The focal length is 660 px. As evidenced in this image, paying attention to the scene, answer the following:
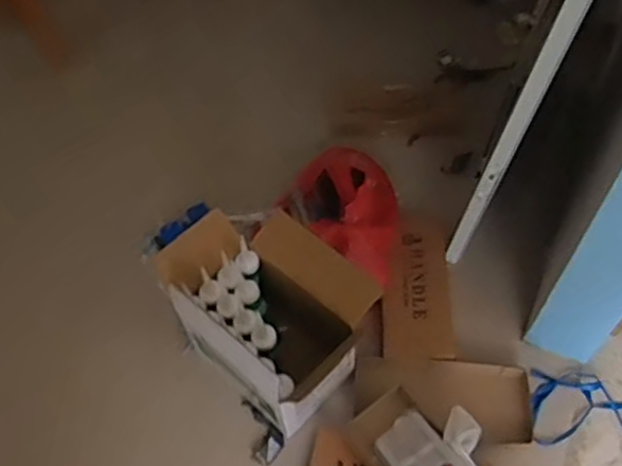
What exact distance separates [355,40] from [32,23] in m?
1.075

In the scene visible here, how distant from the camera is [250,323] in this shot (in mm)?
1306

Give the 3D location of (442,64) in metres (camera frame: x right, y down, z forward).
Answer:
(0.399, -0.513, 2.005)

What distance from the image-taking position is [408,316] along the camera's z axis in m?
1.506

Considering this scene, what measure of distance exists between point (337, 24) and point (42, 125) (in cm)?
121.7

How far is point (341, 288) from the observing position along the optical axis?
1324 millimetres

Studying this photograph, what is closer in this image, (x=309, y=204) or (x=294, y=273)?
(x=294, y=273)

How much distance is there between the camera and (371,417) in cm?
134.0

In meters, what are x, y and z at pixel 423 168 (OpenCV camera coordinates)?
(0.294, -0.168, 1.731)

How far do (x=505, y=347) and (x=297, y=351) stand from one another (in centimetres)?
47.3

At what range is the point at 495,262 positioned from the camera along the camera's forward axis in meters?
1.567

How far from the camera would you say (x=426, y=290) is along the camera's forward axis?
5.071ft

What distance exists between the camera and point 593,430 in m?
1.413

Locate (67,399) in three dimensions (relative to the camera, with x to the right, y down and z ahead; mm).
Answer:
(-531, 364, 1461)

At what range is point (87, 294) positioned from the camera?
59.95 inches

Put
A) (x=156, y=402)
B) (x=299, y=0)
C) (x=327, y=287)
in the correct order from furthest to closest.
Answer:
(x=299, y=0) > (x=156, y=402) > (x=327, y=287)

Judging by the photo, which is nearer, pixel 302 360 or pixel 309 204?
pixel 302 360

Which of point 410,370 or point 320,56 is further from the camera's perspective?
point 320,56

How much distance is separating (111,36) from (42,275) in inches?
56.63

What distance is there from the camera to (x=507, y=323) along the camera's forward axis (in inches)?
59.26

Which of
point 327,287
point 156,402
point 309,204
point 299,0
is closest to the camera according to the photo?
point 327,287

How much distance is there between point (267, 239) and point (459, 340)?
1.626ft

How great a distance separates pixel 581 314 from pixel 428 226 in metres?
0.431
